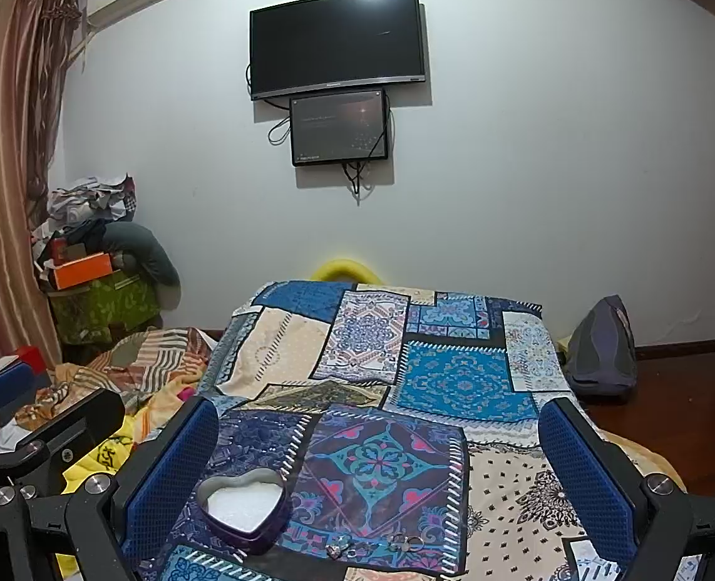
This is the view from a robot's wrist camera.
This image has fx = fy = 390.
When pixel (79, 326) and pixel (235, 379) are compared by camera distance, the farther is pixel (79, 326).
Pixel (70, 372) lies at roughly 0.9 m from the camera.
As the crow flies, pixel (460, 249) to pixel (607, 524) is 1.6 m.
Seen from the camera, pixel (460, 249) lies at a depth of 1.6 m.
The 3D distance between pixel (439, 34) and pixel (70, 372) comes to 1.8 m.
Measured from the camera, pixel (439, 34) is 1.3 m away.
